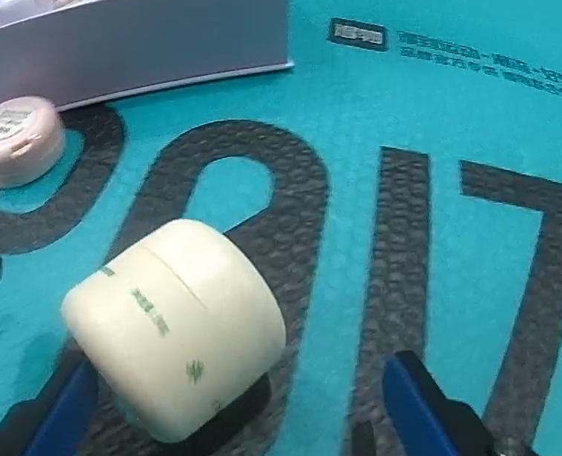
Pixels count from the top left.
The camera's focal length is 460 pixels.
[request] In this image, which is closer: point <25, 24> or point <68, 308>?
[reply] Point <68, 308>
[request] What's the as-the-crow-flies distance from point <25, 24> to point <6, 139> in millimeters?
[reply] About 58mm
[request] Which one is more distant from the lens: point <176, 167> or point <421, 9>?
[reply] Point <421, 9>
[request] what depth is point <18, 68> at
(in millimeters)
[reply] About 194mm
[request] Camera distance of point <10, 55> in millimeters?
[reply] About 188mm
